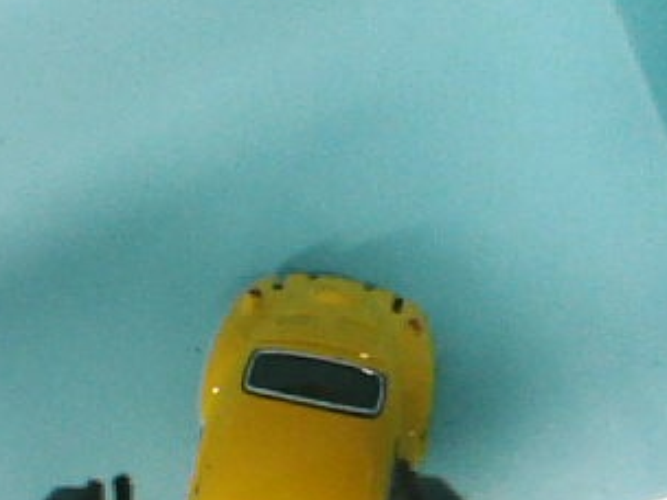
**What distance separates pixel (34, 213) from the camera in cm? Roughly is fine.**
It's about 24 centimetres away.

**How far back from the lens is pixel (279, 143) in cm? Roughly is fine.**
The camera is 23 centimetres from pixel (279, 143).

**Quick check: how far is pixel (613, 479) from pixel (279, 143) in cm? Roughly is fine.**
About 10 centimetres, straight-line.

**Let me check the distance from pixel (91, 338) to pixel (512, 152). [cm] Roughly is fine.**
Approximately 10 centimetres.

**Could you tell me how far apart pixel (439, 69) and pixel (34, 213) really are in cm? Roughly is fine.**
I'd say 9 centimetres.

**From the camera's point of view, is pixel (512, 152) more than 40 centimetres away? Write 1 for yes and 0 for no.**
0

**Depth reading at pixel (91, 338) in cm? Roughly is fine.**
About 23 centimetres from the camera.

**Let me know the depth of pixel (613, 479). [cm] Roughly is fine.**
I'd estimate 23 centimetres.

